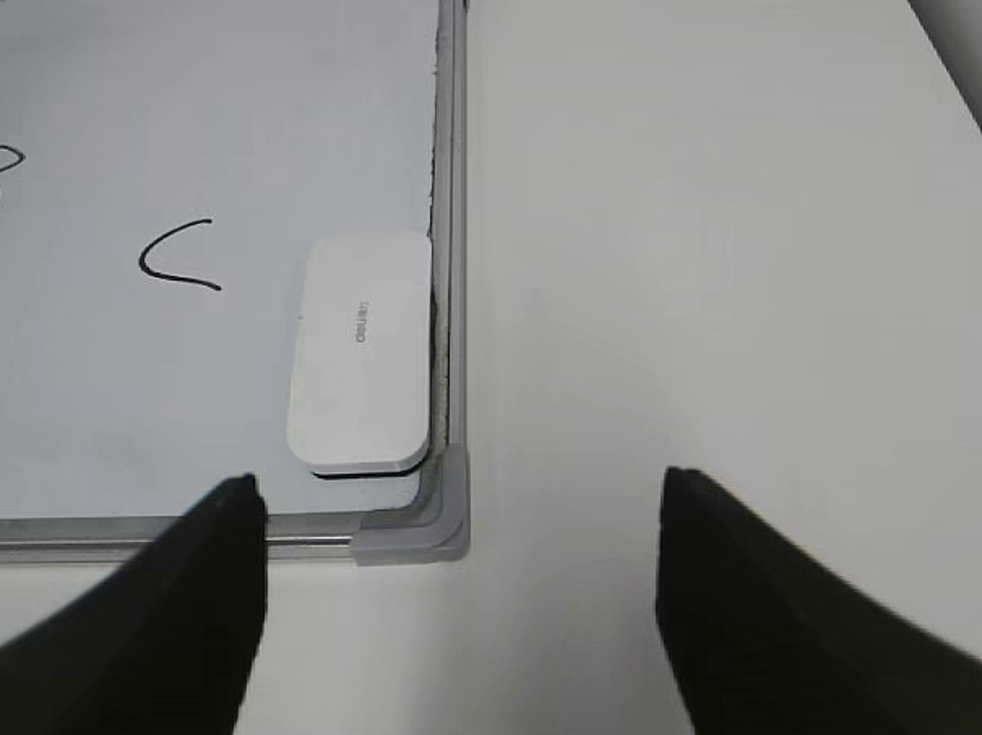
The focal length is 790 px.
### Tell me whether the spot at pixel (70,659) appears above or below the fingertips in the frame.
below

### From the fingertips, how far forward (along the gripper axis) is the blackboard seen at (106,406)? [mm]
252

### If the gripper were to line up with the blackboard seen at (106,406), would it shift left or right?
left

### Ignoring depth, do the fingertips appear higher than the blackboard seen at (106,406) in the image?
no

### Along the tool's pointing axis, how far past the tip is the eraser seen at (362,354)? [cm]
23.0

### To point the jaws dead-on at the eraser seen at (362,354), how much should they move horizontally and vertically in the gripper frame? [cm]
left: 3.9; down: 7.3

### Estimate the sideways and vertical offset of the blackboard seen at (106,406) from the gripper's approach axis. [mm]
left: 168; down: 109

